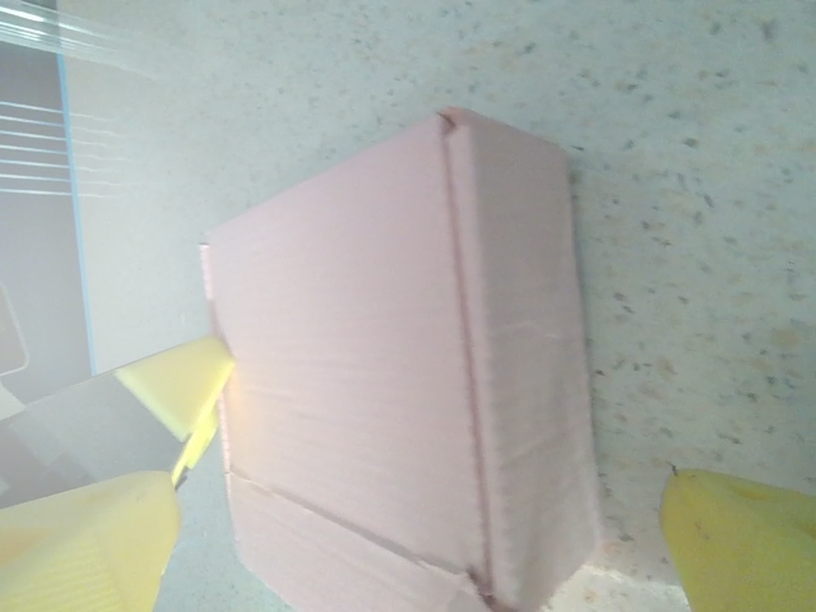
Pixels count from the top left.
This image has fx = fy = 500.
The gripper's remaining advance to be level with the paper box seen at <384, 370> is 1.5 inches.
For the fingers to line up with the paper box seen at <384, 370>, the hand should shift 0.3 inches left.
